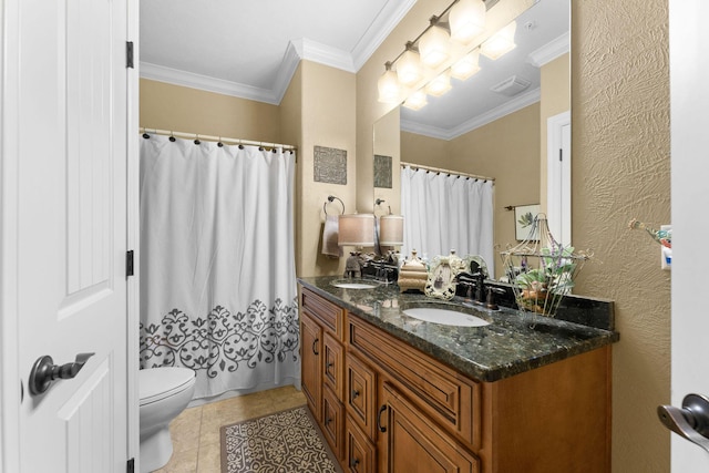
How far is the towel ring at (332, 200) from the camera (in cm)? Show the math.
Edge pixels: (328, 195), (344, 214)
Physical size: about 20.1 cm
Size in the image = sqrt((344 - 328)^2 + (214 - 195)^2) = 25 px
Focal length: about 300 px
Depth = focal length * physical size / size in the image = 300 * 20.1 / 25 = 241.2 cm
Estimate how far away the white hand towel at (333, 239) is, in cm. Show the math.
Edge pixels: (333, 215), (331, 256)
Physical size: about 31.3 cm
Size in the image = sqrt((333 - 331)^2 + (256 - 215)^2) = 41 px
Depth = focal length * physical size / size in the image = 300 * 31.3 / 41 = 229.0 cm
